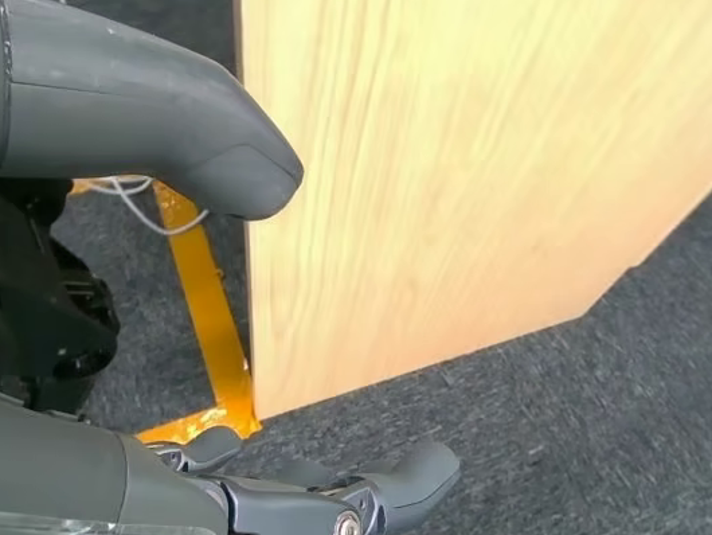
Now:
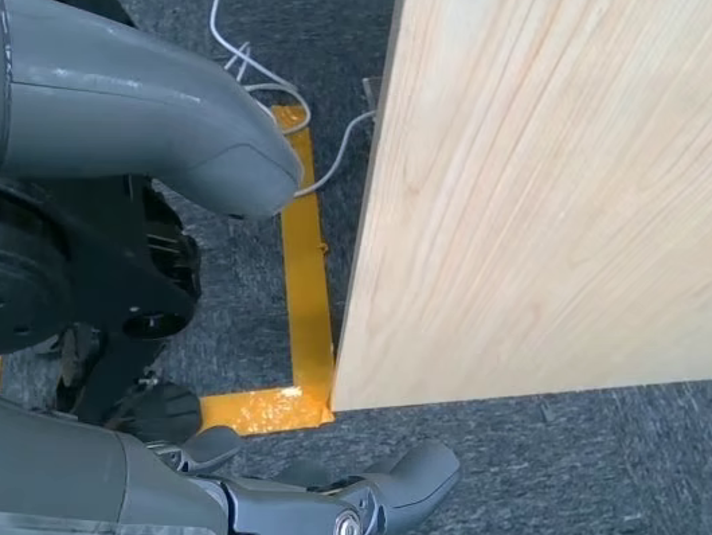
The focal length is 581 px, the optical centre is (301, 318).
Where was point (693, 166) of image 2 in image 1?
[499, 143]
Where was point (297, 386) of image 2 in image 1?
[221, 405]
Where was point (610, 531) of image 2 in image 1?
[520, 467]
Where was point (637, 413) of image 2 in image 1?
[520, 361]
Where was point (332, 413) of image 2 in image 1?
[259, 422]
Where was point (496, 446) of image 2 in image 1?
[410, 418]
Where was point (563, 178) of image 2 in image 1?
[402, 170]
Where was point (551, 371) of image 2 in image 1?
[441, 340]
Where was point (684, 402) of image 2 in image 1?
[556, 343]
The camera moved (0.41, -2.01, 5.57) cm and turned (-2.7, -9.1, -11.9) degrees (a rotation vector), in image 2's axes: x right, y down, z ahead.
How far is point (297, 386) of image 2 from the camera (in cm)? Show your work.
Match in image 1: (221, 405)
Lens distortion: small
With the camera's turn undone = (221, 405) rotated by (2.7, 9.1, 11.9) degrees = (300, 368)
Disparity in y = 368 − 386 = -18 px
Pixels from centre = 368 − 318 = 50 px
Depth = (focal length × move down − pixels from centre × move ahead) / disparity = (581 × (-2.01) − 50 × 5.57) / (-18) = (-1167.81 − 278.5) / (-18) = -1446.31 / (-18) = 80.4 cm
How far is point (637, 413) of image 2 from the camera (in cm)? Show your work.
Match in image 1: (520, 361)
Lens distortion: small
With the camera's turn undone = (520, 361) rotated by (2.7, 9.1, 11.9) degrees = (619, 393)
Disparity in y = 393 − 413 = -20 px
Pixels from centre = 393 − 318 = 75 px
Depth = (focal length × move down − pixels from centre × move ahead) / disparity = (581 × (-2.01) − 75 × 5.57) / (-20) = (-1167.81 − 417.75) / (-20) = -1585.56 / (-20) = 79.3 cm
